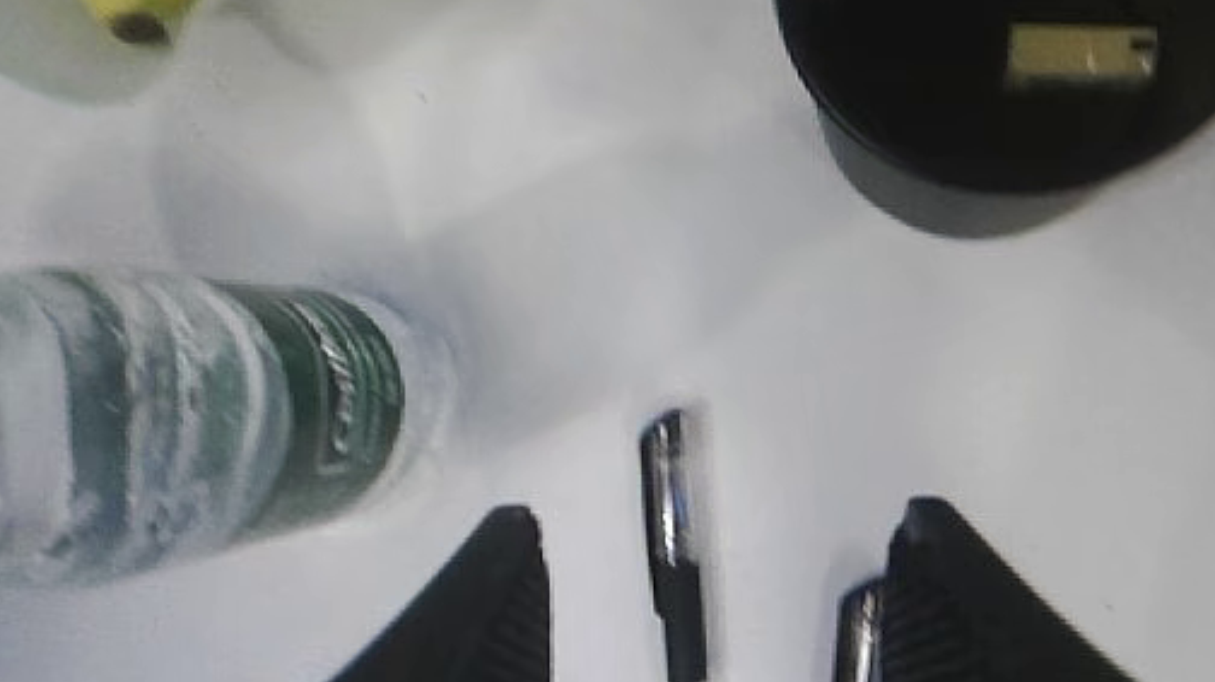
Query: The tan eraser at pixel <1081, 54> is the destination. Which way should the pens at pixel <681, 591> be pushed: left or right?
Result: right
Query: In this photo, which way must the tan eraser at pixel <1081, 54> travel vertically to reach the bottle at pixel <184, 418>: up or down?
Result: down
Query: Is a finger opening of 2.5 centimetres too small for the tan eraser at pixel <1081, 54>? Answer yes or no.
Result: no
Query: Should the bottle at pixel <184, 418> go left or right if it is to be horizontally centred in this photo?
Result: right
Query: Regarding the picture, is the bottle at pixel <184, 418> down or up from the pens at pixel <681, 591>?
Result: up
